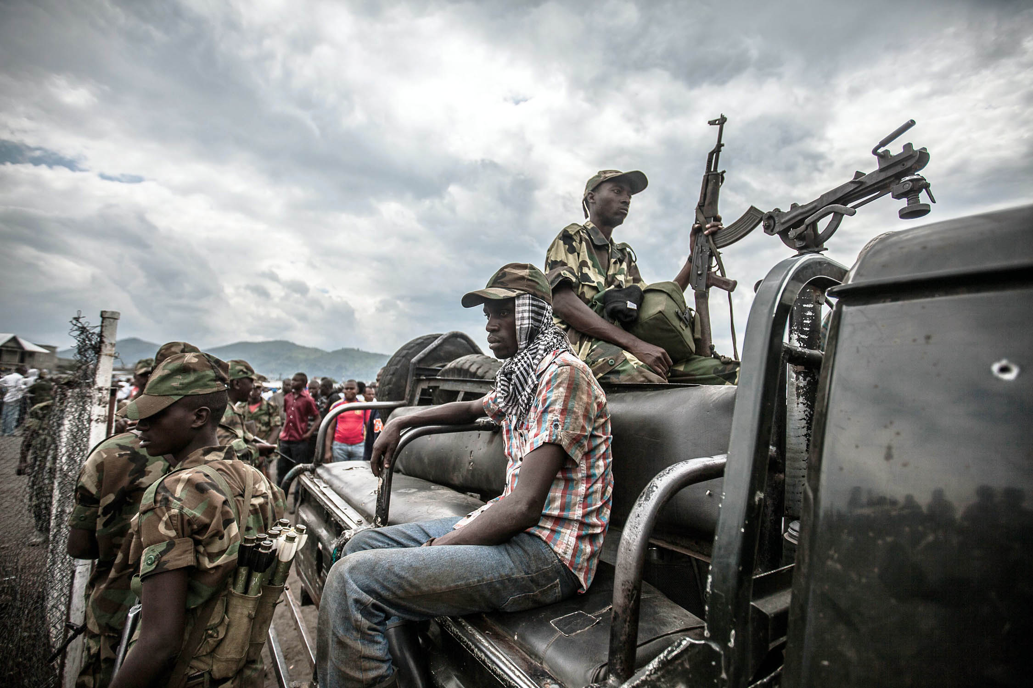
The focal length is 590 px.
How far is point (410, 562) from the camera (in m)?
1.072
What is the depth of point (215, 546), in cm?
114.8
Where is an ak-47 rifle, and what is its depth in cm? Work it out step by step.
Pixel: (714, 243)
Edge pixels: (708, 355), (722, 113)
Span in the image = √((722 - 708)² + (355 - 113)²) = 242 px
Physical span ≈ 94.8 cm
Depth = focal length × physical span / span in the image = 590 × 94.8 / 242 = 231.1 cm
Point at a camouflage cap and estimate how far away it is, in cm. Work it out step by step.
Pixel: (178, 383)
Edge pixels: (118, 413), (224, 361)
Span in the image = √((224 - 118)² + (413 - 361)²) = 118 px
Physical span ≈ 26.2 cm
Depth = focal length × physical span / span in the image = 590 × 26.2 / 118 = 131.0 cm
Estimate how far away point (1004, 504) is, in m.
0.592
